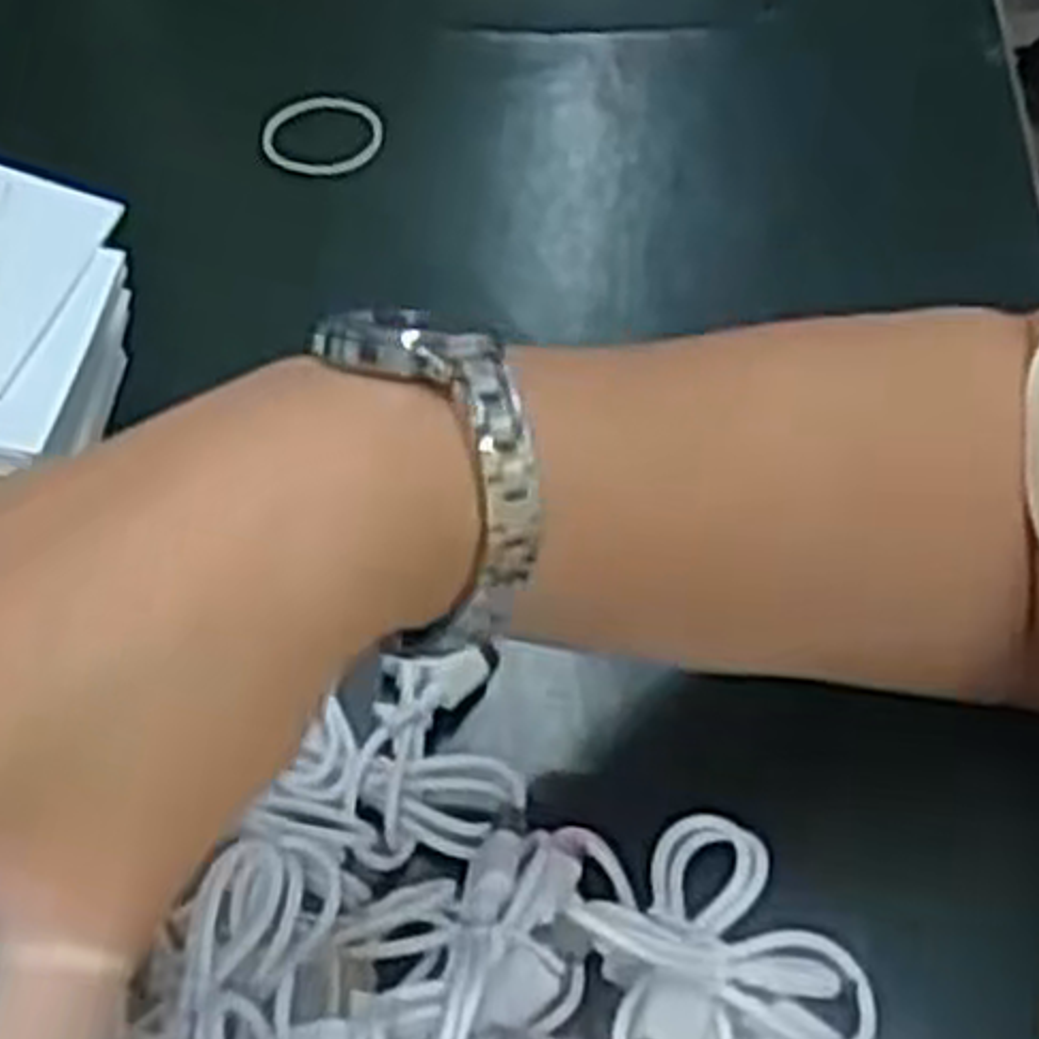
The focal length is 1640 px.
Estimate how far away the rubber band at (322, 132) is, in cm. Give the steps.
Edges: (258, 138), (386, 138)
True size ≈ 4.3 cm
Size in pixels = 386 − 258 = 128 px
Distance from the camera = focal length × true size ÷ size in pixels = 1640 × 4.3 ÷ 128 = 55.1 cm
